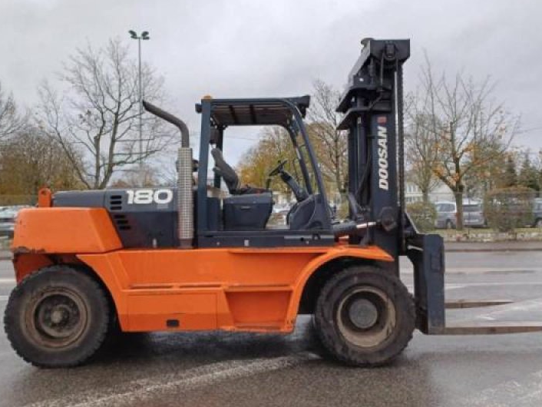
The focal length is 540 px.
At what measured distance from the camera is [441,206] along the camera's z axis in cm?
2424

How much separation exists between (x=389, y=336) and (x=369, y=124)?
2367mm

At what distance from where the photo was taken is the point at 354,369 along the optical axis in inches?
205

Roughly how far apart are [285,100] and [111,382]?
3.27m

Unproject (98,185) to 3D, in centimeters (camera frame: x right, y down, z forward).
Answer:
(-787, -83, 2449)

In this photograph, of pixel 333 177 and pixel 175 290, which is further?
pixel 333 177

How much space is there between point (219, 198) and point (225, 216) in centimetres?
20

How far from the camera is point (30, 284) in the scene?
5361 mm

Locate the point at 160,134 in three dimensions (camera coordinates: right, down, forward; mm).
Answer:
(-5163, -3258, 25097)

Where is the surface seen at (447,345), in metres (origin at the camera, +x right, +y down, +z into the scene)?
(1.98, 1.60, 6.03)

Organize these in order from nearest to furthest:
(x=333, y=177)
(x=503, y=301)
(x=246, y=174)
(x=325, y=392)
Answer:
(x=325, y=392) < (x=503, y=301) < (x=246, y=174) < (x=333, y=177)

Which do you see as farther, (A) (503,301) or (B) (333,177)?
(B) (333,177)

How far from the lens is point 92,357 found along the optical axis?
543 cm

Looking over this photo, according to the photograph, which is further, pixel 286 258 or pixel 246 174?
pixel 246 174

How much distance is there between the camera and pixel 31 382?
496 cm

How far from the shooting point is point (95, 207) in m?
5.55

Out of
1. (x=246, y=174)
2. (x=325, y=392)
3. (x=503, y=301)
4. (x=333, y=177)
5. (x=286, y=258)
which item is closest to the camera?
(x=325, y=392)

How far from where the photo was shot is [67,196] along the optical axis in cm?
573

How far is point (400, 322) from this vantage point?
525cm

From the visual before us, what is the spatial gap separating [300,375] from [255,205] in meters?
1.77

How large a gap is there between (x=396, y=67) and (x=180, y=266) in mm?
3109

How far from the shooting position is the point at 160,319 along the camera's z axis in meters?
5.23

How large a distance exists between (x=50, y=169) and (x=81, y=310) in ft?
99.6
